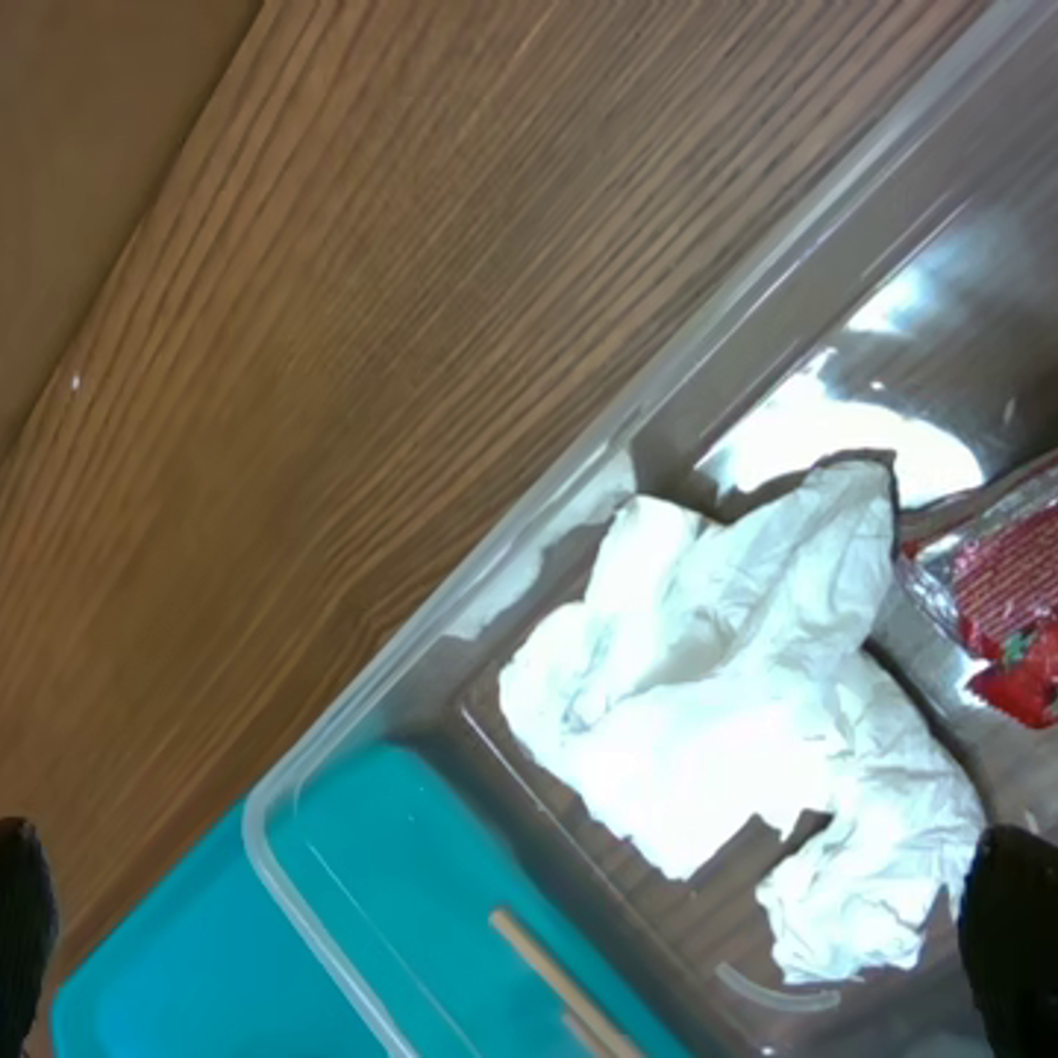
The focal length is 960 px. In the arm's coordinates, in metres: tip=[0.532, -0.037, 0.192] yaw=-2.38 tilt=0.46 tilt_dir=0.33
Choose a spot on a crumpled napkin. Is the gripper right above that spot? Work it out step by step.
Crumpled napkin: at (747, 706)
Going straight down, the gripper lands at: (781, 510)
Error right in the image ≈ -0.003 m
Error up in the image ≈ -0.051 m
Image right, in the arm's axes = (cos(yaw), sin(yaw)) = (cos(-2.38), sin(-2.38)) = (-0.724, -0.690)
Image up, in the arm's axes = (-sin(yaw), cos(yaw)) = (0.690, -0.724)
Move = error right × image right + error up × image up = -0.003 × (-0.724, -0.690) + (-0.051) × (0.690, -0.724) = (-0.033, 0.039) m
New position = tip + move = (0.532, -0.037) + (-0.033, 0.039) = (0.499, 0.002) m
Distance to move = √((-0.033)² + 0.039²) = 0.051 m
Lined up (within 0.02 m)? 0.051 ≥ 0.02, so no
